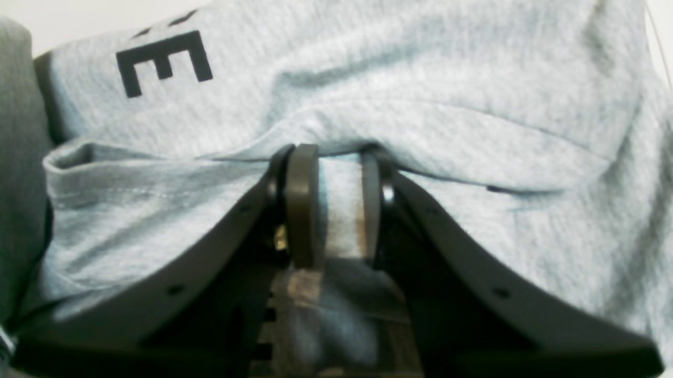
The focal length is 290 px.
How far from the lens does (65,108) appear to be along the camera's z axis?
0.432ft

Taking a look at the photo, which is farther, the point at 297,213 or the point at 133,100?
the point at 133,100

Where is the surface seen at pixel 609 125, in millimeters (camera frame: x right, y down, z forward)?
(104, -25, 110)

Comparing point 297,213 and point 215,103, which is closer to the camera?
point 297,213

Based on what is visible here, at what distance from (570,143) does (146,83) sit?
7.26 inches

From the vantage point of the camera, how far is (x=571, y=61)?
11.6cm

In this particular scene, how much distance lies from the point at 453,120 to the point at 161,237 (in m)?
0.128

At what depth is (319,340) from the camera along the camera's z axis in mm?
109

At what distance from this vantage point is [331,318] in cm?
10.8

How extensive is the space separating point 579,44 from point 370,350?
14.8 centimetres

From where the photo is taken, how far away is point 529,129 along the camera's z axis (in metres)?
0.114

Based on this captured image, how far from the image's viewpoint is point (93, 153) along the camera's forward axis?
4.75 inches

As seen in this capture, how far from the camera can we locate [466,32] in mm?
119

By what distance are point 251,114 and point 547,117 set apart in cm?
12.0

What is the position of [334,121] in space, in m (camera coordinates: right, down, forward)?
(-0.001, -0.026, 0.110)

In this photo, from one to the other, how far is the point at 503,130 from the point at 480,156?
0.53 inches

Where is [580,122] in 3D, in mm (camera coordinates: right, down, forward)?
(94, -26, 111)

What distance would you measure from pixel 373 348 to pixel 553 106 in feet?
0.384

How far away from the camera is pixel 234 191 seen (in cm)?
11.7

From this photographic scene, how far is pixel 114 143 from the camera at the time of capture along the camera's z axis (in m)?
0.119
